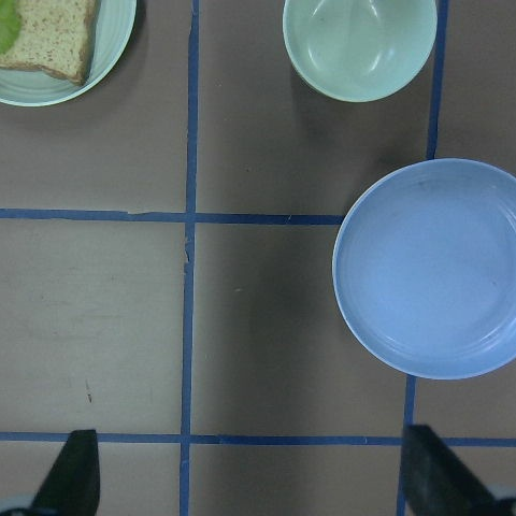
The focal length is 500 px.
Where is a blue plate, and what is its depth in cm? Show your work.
Location: (440, 263)
Endpoints: (440, 159), (440, 378)
Apparent size = 378 − 159 = 219 px
True size ≈ 21.6 cm
Distance = focal length × true size ÷ apparent size = 500 × 21.6 ÷ 219 = 49.3 cm
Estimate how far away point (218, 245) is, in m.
0.513
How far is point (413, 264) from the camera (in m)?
0.513
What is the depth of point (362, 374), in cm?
53.4
